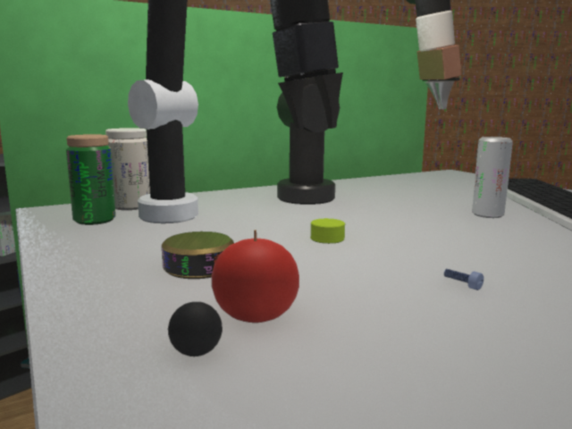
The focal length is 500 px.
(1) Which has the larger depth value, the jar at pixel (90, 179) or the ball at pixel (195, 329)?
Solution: The jar
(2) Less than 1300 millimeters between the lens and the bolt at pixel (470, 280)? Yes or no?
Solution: Yes
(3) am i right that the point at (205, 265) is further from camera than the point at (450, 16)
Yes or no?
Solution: No
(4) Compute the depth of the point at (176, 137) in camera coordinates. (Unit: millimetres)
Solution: 795 millimeters
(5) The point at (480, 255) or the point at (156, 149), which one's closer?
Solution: The point at (480, 255)
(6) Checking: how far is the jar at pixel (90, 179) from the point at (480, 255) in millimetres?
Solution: 579 millimeters
